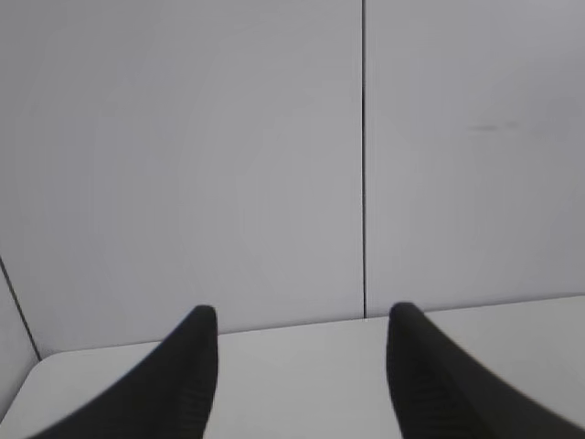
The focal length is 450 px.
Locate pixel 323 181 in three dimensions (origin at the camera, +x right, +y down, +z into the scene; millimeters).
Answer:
(32, -24, 471)

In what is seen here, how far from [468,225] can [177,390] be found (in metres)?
0.479

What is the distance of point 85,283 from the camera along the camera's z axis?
0.512 meters

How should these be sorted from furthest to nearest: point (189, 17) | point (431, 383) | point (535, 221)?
point (535, 221) > point (189, 17) > point (431, 383)

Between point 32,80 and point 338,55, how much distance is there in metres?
0.278

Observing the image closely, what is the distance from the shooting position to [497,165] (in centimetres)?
47.6

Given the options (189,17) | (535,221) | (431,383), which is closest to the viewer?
(431,383)

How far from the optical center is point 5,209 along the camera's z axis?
0.466 meters

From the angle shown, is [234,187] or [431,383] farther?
[234,187]

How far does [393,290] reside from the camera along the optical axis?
54.1cm

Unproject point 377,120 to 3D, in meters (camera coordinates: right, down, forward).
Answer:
(0.085, -0.083, 0.445)

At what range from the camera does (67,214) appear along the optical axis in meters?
0.472

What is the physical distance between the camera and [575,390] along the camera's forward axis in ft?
1.418

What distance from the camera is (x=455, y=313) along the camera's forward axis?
0.541 meters

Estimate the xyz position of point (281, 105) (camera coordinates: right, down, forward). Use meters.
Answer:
(-0.010, -0.095, 0.433)

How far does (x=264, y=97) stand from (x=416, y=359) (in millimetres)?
363

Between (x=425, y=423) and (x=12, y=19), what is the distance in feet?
1.460

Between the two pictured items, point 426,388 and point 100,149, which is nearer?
point 426,388

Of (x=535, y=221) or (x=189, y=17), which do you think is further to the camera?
(x=535, y=221)

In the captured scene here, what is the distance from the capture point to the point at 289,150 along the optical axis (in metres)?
0.454

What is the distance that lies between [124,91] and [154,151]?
0.201 feet

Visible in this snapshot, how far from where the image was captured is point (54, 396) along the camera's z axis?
48.8 centimetres

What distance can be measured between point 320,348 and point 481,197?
24.5 centimetres
